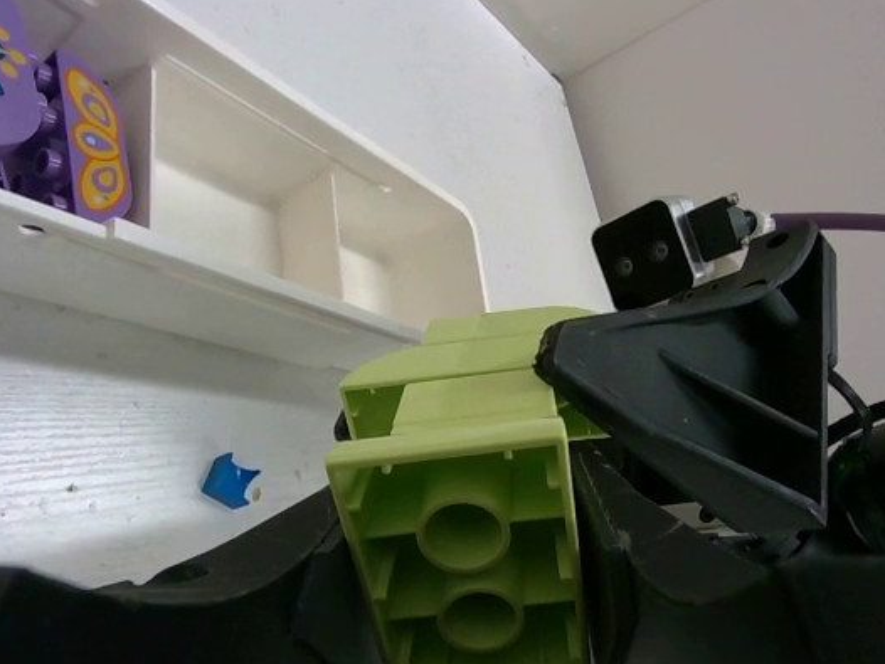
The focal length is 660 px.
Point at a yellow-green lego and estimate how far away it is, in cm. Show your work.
Position in the image: (451, 490)
Edges: (342, 521), (572, 499)
Size in pixels = √((572 − 342)² + (521 − 499)²) = 231 px
Actual size ≈ 3.4 cm
Distance from the camera = focal length × actual size ÷ size in pixels = 660 × 3.4 ÷ 231 = 9.7 cm
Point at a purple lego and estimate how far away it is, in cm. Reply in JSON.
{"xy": [10, 111], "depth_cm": 17.2}
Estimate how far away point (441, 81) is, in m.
0.54
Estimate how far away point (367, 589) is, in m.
0.10
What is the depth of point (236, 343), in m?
0.27
